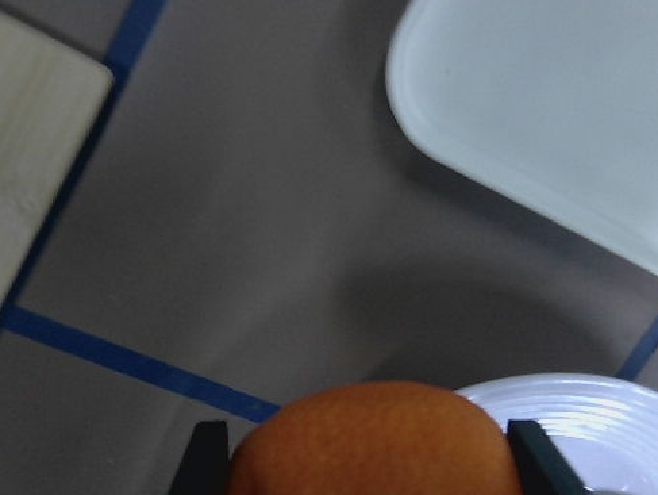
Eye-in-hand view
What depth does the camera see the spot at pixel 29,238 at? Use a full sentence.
The spot at pixel 29,238 sits 0.204 meters from the camera.
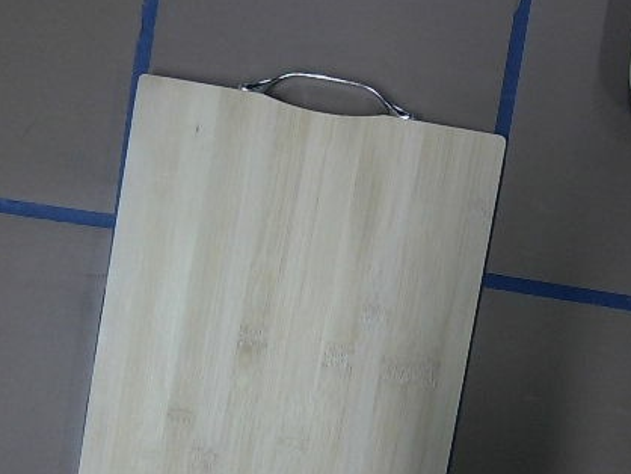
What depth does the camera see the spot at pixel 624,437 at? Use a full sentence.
The spot at pixel 624,437 sits 0.450 meters from the camera.
